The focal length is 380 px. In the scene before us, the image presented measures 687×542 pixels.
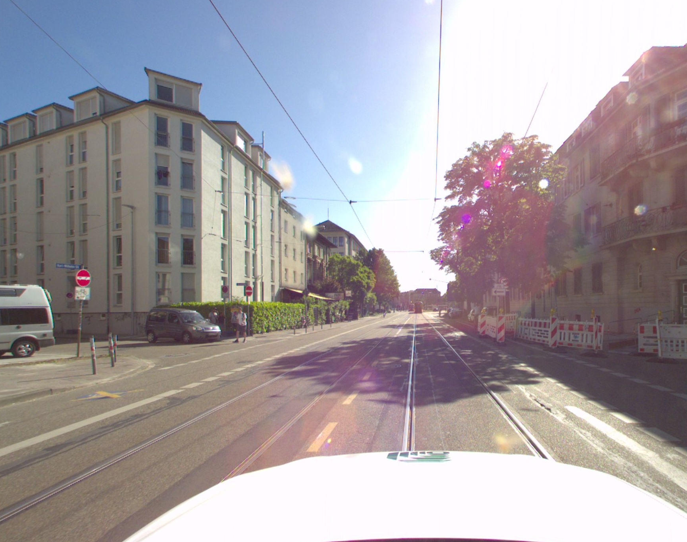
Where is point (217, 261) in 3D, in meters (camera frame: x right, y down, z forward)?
(-9.42, -0.54, 32.42)

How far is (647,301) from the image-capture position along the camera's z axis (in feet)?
49.9

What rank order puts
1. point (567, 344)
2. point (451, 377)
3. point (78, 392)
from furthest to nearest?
1. point (567, 344)
2. point (78, 392)
3. point (451, 377)

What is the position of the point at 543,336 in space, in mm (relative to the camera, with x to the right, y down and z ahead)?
(8366, 2686, 14666)

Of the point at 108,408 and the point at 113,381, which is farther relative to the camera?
the point at 113,381

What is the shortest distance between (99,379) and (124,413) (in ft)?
14.7

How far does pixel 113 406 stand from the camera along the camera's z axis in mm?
6823

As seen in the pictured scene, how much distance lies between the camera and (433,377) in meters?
7.89

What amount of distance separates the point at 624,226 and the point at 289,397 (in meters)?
18.9

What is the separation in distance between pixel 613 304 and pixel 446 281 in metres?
44.1

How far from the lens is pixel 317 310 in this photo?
38.5 meters

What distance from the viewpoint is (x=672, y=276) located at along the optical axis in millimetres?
13901

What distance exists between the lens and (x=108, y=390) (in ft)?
28.0

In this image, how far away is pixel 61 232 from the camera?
114 ft

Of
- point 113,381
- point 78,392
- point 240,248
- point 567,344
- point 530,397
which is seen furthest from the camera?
point 240,248

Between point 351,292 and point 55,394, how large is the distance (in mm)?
46522

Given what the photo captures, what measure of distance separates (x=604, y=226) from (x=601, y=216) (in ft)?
2.48

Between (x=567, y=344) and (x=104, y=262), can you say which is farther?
(x=104, y=262)

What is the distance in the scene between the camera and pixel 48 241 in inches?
1397

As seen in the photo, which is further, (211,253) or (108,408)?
(211,253)

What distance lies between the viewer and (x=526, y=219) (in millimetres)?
18415

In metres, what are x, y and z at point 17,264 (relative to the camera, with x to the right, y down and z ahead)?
(-26.57, -0.22, 37.83)

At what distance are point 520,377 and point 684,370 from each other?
433cm
